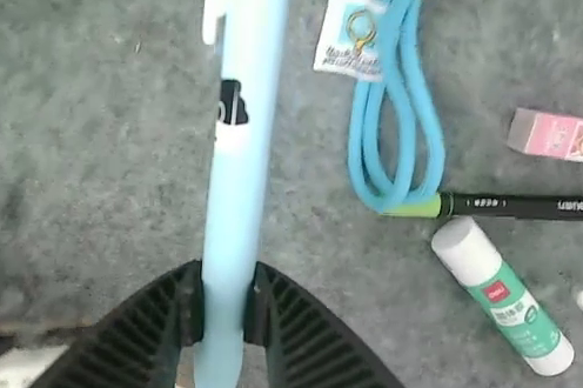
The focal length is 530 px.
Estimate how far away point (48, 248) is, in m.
0.22
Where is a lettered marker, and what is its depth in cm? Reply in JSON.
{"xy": [527, 205], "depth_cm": 21.9}
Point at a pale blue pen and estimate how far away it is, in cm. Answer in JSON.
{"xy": [246, 125], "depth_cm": 11.1}
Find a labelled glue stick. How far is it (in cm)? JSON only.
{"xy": [500, 299], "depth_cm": 22.0}
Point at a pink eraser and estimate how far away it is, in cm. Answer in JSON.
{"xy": [569, 138], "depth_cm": 20.5}
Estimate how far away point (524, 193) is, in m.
0.23
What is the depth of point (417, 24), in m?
0.20
